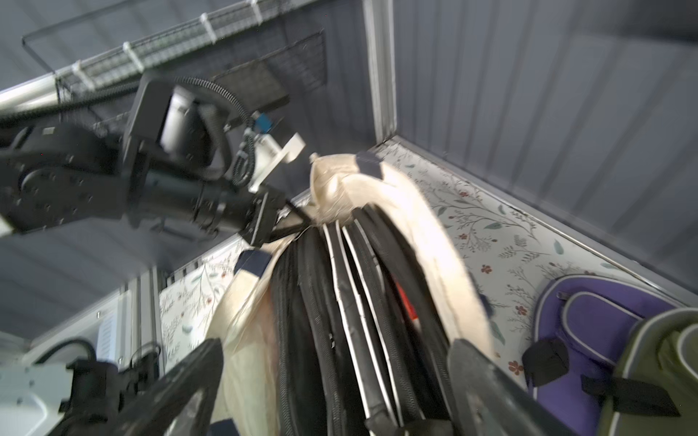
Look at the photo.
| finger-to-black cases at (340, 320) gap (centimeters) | 18.3 |
